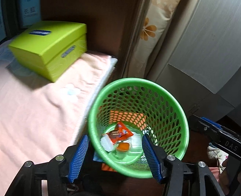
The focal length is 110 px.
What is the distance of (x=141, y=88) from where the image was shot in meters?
0.352

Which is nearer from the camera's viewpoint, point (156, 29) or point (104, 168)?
point (104, 168)

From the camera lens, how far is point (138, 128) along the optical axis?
488mm

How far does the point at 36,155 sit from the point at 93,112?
0.147m

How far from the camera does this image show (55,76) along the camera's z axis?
222 millimetres

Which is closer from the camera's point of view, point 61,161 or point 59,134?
point 61,161

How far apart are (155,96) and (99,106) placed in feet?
0.623

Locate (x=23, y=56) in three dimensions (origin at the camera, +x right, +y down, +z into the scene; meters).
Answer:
(-0.235, -0.111, 0.188)

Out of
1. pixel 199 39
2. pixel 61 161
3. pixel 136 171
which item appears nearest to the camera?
pixel 61 161

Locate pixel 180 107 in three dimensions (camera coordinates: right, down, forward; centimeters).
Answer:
(18.3, 2.7, 31.0)

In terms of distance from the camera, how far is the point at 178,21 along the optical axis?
16.90 inches

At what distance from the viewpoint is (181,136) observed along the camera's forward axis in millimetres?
274

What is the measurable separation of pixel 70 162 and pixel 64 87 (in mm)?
195

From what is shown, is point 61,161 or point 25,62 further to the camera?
point 25,62

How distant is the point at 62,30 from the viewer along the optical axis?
19.8 centimetres

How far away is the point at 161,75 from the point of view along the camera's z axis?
59.2 cm

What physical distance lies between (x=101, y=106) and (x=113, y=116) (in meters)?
0.157

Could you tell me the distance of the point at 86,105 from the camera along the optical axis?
212mm

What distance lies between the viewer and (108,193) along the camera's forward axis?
52.0cm

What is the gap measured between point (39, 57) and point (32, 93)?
0.309ft

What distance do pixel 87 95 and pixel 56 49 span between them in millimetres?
118

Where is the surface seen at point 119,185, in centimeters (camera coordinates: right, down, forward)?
(0.3, 55.7, 56.5)

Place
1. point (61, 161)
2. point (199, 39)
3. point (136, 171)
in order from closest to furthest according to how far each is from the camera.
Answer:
point (61, 161)
point (136, 171)
point (199, 39)
